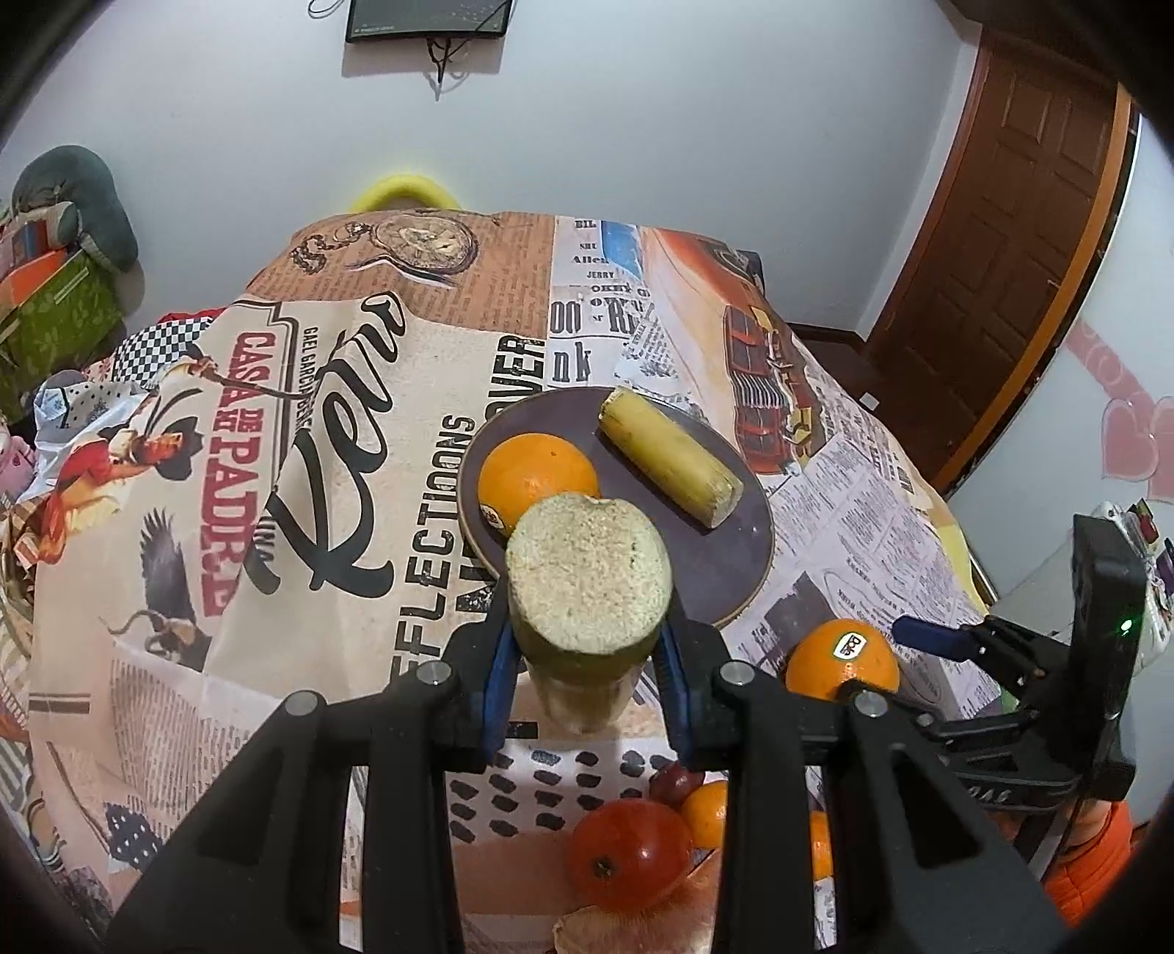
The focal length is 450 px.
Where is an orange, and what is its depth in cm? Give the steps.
Pixel: (527, 468)
Endpoints: (478, 500), (583, 454)
Apparent size = √((583 - 478)² + (500 - 454)²) = 115 px
True size ≈ 5.9 cm
Depth = focal length · true size / apparent size = 450 · 5.9 / 115 = 23.1 cm
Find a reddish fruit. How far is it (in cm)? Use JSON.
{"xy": [629, 853], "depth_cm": 11.4}
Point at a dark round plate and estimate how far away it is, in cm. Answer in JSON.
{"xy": [719, 568], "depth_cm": 25.0}
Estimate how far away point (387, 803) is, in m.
0.05
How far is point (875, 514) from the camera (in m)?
0.32
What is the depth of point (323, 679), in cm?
16.8
